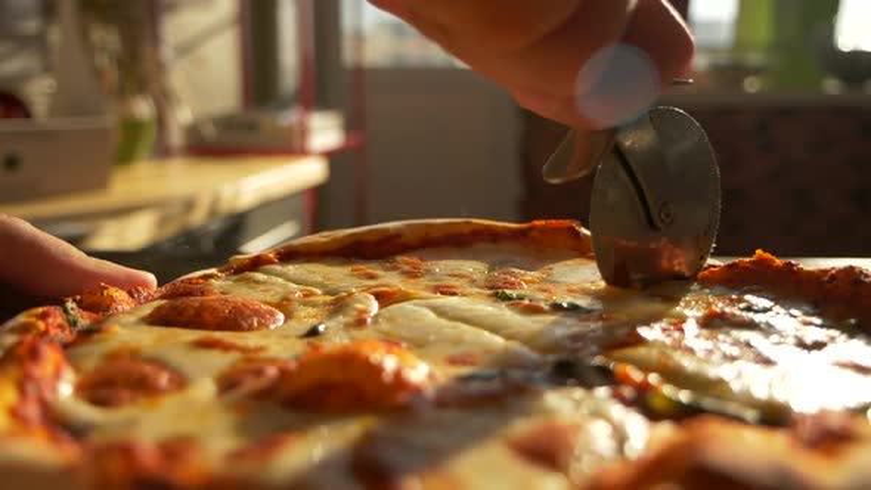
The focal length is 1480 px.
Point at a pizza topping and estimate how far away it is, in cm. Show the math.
Position in the image: (355, 378)
Edge pixels: (276, 385), (428, 371)
Size in the image = √((428 − 276)² + (385 − 371)²) = 153 px
Physical size ≈ 4.1 cm
Depth = focal length × physical size ÷ size in the image = 1480 × 4.1 ÷ 153 = 39.7 cm
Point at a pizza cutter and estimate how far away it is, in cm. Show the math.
Position in the image: (651, 198)
Edge pixels: (647, 285), (657, 108)
Size in the image = √((657 − 647)² + (285 − 108)²) = 177 px
Physical size ≈ 6.3 cm
Depth = focal length × physical size ÷ size in the image = 1480 × 6.3 ÷ 177 = 52.7 cm
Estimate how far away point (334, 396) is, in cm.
39.0
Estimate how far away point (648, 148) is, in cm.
52.0
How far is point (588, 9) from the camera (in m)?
0.44
